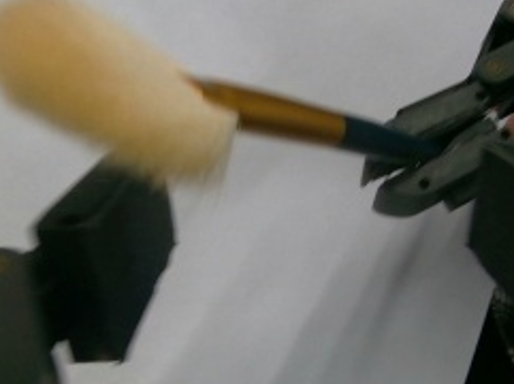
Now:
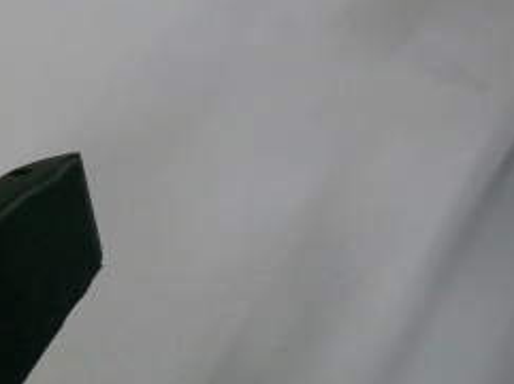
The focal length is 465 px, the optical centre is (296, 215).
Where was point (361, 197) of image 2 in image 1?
[206, 310]
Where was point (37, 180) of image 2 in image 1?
on the gripper
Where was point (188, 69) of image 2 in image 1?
[30, 149]
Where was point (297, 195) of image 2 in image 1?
hidden
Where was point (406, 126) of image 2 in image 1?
[256, 236]
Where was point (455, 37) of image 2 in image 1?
[310, 148]
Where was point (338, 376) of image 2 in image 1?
out of view
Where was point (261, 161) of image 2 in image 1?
hidden
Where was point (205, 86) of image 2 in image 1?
[49, 172]
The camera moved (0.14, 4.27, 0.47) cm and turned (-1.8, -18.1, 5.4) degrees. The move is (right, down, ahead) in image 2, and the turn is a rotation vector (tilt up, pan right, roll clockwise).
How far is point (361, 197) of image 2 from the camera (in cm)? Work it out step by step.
In image 1: (206, 310)
Lens distortion: small
With the camera's turn undone = (206, 310) rotated by (1.8, 18.1, -5.4) degrees = (363, 295)
Disparity in y = 295 - 197 = 98 px
Pixels from centre = 295 - 215 = 80 px
Depth = (focal length * move down - pixels from centre * move ahead) / disparity = (465 * 4.27 - 80 * 0.47) / 98 = (1985.55 - 37.6) / 98 = 1947.95 / 98 = 19.9 cm
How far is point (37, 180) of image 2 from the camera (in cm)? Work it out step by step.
In image 1: it moves with the camera, so can't triangulate
Depth: about 7.4 cm
